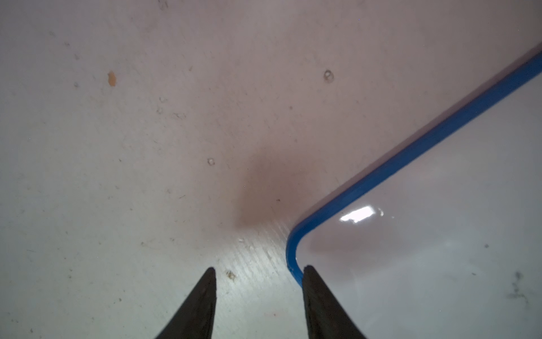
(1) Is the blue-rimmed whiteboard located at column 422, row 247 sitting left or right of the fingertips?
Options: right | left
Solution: right
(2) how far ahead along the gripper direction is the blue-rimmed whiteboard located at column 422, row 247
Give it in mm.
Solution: 14mm
